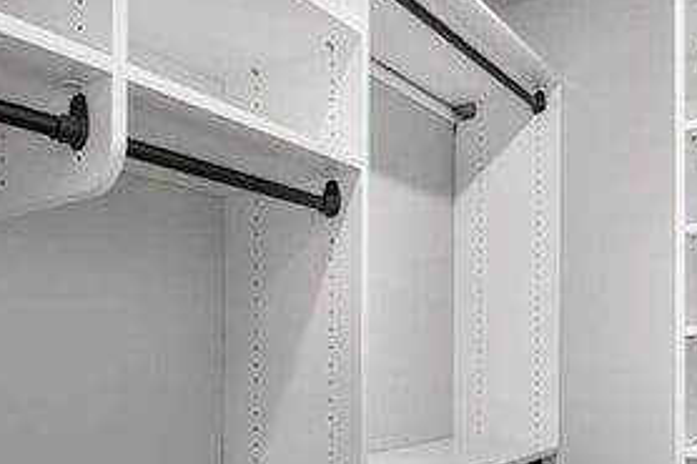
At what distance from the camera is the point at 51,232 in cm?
129

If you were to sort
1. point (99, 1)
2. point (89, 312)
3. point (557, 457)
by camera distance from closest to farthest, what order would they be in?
point (99, 1)
point (89, 312)
point (557, 457)

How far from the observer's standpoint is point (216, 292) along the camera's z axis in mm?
1562

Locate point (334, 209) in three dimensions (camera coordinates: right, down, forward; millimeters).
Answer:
(-24, -37, 1414)

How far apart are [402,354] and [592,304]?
1.99 feet

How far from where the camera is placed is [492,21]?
74.4 inches

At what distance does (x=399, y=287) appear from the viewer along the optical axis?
214 centimetres

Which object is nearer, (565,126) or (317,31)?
(317,31)

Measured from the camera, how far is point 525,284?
7.33 feet

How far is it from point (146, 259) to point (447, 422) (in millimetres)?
1255

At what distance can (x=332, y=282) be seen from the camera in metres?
1.40

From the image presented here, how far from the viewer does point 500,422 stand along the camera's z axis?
2.22m

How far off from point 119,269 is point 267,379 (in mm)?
368

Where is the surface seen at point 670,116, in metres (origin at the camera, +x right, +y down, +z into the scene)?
(0.93, -0.32, 2.07)

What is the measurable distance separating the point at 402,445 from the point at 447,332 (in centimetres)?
43

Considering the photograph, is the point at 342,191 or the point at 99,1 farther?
the point at 342,191

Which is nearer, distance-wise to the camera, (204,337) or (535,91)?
(204,337)

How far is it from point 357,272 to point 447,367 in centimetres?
106

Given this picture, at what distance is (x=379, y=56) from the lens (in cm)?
206

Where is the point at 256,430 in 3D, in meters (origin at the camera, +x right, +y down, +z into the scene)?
(-0.19, 0.42, 1.48)

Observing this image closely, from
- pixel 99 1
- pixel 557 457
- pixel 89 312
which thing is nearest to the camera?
pixel 99 1

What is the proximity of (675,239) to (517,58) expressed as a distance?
691mm

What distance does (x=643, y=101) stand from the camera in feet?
6.99
